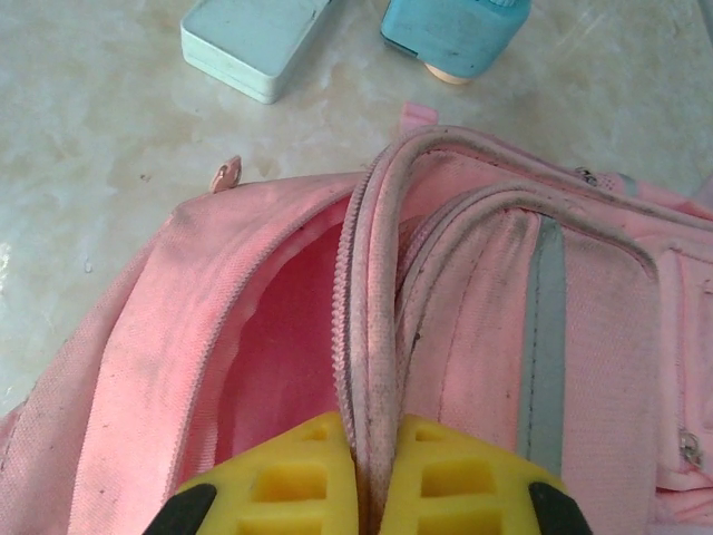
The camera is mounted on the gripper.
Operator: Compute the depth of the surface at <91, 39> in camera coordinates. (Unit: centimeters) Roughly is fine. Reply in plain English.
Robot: Somewhere near 26 cm.
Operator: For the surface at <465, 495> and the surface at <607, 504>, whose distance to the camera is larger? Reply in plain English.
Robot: The surface at <607, 504> sits farther back.
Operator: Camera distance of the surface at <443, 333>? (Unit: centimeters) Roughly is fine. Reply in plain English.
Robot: Around 11 cm.
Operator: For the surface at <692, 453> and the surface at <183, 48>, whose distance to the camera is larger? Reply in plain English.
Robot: The surface at <183, 48> is further.
